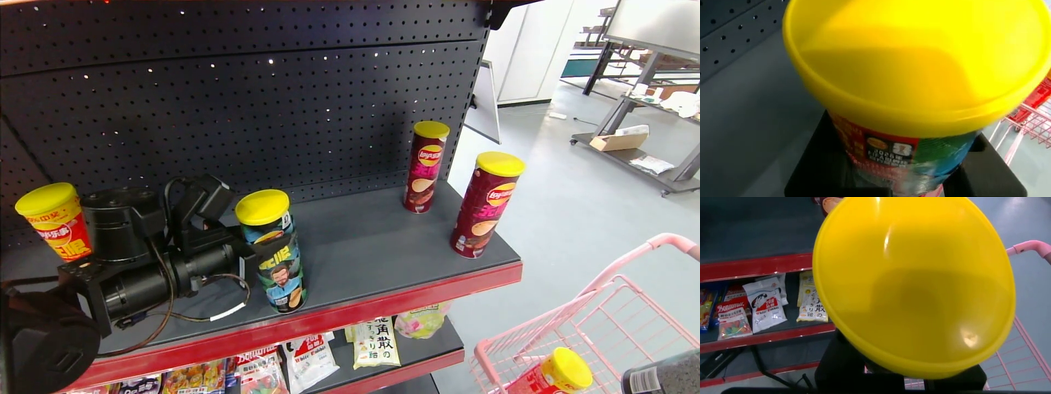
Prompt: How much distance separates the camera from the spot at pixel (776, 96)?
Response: It's roughly 27.8 cm from the lens.

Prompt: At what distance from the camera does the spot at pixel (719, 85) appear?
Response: 28.6 cm from the camera.

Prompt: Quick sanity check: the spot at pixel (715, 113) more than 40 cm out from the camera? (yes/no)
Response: no

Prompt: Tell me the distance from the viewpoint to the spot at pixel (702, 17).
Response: I'd estimate 25.3 cm.

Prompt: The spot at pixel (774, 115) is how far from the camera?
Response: Estimated at 26.4 cm.

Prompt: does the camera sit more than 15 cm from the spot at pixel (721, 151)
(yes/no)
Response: yes

